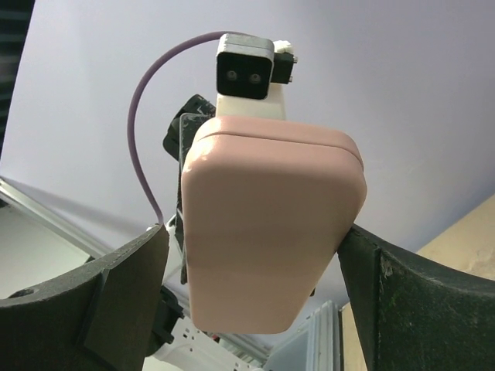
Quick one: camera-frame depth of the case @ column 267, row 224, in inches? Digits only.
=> 4.9
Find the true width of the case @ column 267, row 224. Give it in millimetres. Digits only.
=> 68
